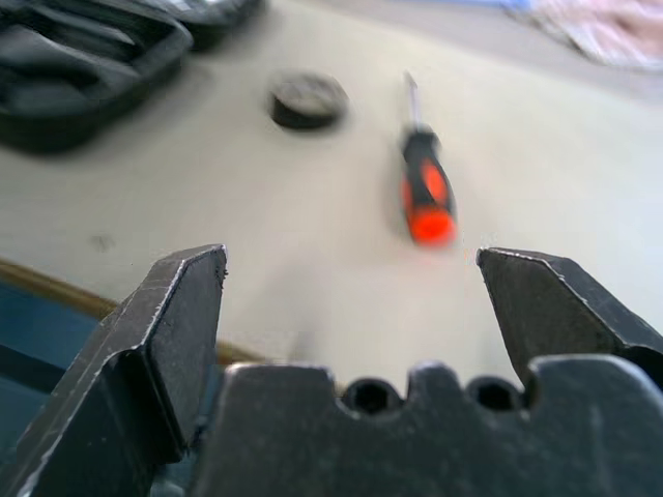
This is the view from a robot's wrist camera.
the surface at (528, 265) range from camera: 8.3 centimeters
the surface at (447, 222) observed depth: 20.1 centimeters
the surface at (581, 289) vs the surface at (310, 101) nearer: the surface at (581, 289)
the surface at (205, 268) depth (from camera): 8.8 centimeters
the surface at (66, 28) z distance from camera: 26.9 centimeters
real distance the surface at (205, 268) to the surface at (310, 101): 20.7 centimeters
